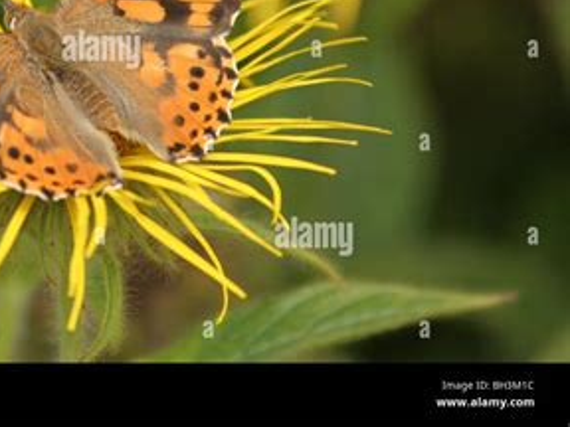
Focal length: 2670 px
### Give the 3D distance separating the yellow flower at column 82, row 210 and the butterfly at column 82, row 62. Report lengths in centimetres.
Roughly 2.3 centimeters.

